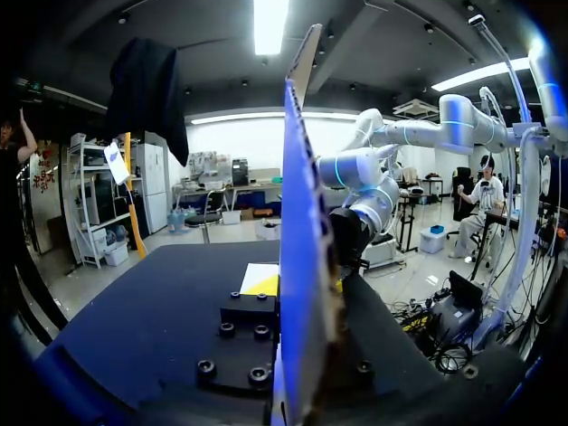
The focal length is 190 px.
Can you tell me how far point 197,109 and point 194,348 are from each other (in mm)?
5110

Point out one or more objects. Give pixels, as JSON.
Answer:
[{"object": "wall", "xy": [302, 266]}]

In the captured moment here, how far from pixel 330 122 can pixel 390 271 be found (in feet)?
14.189

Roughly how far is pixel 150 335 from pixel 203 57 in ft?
13.105

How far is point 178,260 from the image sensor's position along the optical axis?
545mm

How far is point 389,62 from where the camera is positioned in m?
2.451

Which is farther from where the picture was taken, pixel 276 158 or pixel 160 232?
pixel 276 158

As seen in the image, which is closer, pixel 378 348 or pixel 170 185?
pixel 378 348

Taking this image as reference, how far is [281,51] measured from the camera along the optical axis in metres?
2.512

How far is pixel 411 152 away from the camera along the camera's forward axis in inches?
180.92

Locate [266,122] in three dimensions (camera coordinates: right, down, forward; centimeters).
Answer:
(-46.3, -235.9, 458.3)

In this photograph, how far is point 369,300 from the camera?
0.322 meters

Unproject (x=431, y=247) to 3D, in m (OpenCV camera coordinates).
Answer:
(1.850, 0.449, 1.842)

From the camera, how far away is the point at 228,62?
278.3 cm

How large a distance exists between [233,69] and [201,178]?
2.833 metres

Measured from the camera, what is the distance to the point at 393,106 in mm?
4200

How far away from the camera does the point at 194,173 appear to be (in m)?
4.586

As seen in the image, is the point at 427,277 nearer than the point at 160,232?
Yes
